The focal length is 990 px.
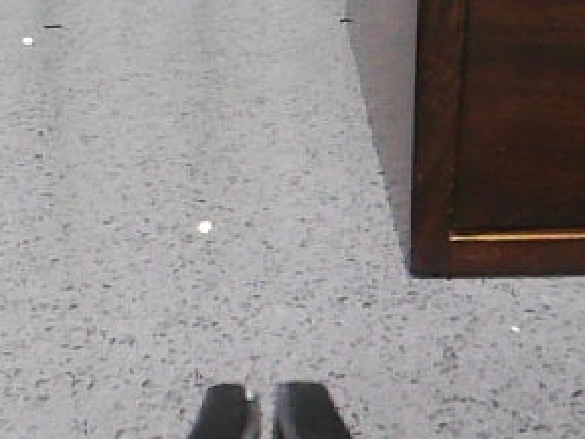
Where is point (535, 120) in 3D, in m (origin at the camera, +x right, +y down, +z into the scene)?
(0.067, -0.028, 0.278)

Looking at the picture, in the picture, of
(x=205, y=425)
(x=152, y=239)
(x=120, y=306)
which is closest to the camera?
(x=205, y=425)

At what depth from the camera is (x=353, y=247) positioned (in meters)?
0.323

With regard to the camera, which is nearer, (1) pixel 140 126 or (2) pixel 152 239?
(2) pixel 152 239

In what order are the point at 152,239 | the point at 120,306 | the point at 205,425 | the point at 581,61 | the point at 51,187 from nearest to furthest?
the point at 205,425 < the point at 581,61 < the point at 120,306 < the point at 152,239 < the point at 51,187

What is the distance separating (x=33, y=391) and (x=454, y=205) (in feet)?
0.423

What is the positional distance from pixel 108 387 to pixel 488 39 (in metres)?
0.137

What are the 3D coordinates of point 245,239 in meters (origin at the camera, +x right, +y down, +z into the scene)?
(-0.015, 0.007, 0.330)

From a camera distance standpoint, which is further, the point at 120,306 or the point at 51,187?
the point at 51,187

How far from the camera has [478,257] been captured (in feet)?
0.982

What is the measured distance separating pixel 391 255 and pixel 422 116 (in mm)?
57

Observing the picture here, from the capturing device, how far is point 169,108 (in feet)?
1.426

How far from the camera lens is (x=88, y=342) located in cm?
28.2

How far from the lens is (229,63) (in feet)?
1.594

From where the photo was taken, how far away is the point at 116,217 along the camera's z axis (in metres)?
0.347

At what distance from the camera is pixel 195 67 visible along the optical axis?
481mm

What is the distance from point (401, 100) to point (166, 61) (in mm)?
213

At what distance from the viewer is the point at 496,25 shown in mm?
265

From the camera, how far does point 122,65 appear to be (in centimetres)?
48.7

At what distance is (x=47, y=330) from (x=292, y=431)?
201 mm

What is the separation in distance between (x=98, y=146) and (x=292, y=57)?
0.128 meters

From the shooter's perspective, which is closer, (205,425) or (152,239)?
(205,425)

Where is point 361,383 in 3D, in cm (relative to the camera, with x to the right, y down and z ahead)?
(1.8, 4.3, 26.3)
